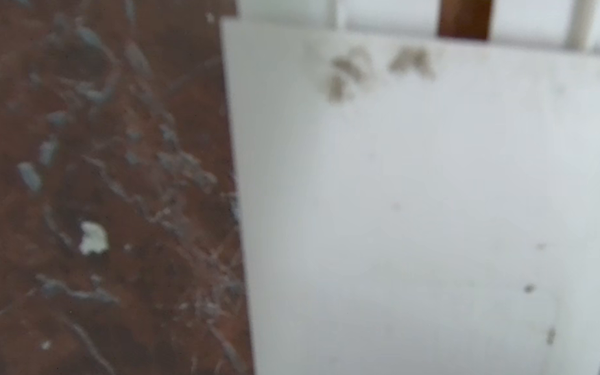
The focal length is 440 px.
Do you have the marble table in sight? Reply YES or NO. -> YES
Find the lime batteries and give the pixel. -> I can't tell, because I don't see any lime batteries.
